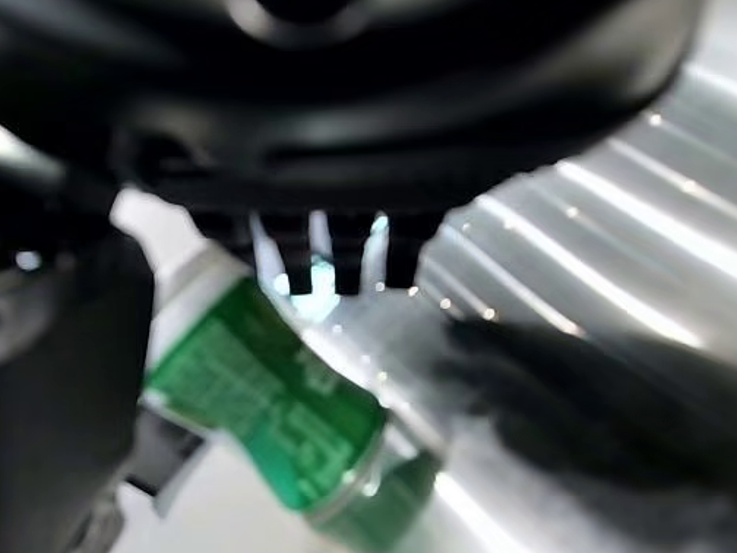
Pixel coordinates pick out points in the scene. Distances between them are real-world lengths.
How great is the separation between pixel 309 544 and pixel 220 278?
0.330 ft

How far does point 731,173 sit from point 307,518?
0.424 ft

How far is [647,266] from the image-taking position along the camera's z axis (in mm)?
94

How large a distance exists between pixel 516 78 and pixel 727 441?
58 mm

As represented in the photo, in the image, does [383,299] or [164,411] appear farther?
[383,299]

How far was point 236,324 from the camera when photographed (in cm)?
11.7

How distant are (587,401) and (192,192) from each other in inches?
3.03

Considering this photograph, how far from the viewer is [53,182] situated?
59 mm

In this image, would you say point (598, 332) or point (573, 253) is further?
point (573, 253)

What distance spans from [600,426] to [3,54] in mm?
102

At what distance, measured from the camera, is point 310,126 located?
0.058 metres

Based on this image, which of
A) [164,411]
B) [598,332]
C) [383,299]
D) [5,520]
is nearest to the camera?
[5,520]

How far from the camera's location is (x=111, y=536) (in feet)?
0.301

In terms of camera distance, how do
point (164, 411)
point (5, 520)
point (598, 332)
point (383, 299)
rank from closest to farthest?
point (5, 520) → point (598, 332) → point (164, 411) → point (383, 299)

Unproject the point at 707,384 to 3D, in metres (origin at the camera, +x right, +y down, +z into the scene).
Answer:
(0.052, 0.017, 0.071)

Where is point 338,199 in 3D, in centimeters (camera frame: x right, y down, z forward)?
(-0.5, -1.2, 7.2)

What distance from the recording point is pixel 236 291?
118 millimetres

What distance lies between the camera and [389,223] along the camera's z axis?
4.47 inches

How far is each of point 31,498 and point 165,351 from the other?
0.165ft

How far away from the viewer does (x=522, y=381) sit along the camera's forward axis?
8.7 cm

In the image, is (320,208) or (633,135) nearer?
(320,208)

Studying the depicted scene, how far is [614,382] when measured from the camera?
0.260ft

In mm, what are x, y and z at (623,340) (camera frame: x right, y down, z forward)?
(45, 12, 81)
